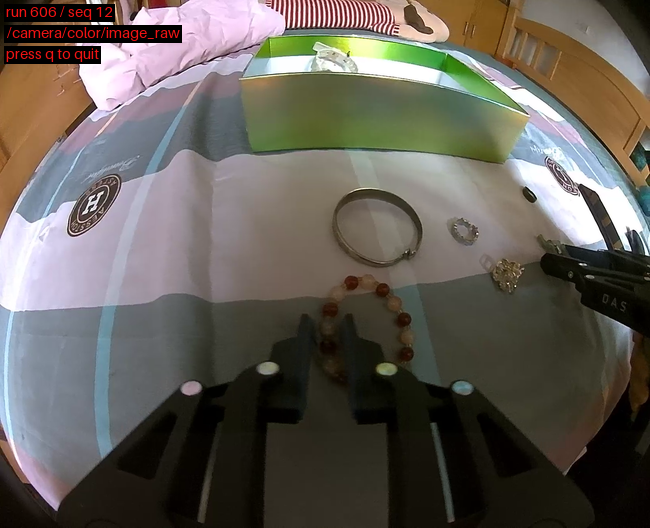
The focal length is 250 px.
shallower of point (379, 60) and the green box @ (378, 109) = The green box @ (378, 109)
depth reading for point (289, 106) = 0.164 meters
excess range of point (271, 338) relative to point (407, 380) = 0.054 meters
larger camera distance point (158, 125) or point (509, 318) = Point (158, 125)
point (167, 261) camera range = 0.138 meters
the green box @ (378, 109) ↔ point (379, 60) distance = 0.205 meters
